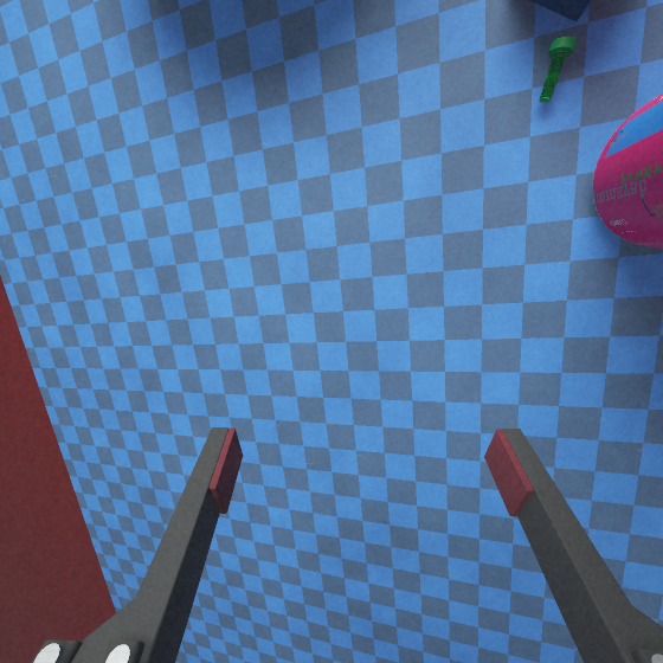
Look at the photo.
1. Does the bolt lie left or right of the jaws? Tell me briefly.
The bolt? right.
2. Does the spot at (623, 528) lie left or right of the jaws? Tell me briefly.
The spot at (623, 528)? right.
3. Does the spot at (632, 237) lie left or right of the jaws? Tell me briefly.
The spot at (632, 237)? right.
4. Does the spot at (70, 90) lie left or right of the jaws? Tell me briefly.
The spot at (70, 90)? left.
5. How far forward along the gripper's axis does the bolt sit relative to the gripper's fingertips? No need to be exact. Tell me briefly.
Approximately 11 cm.
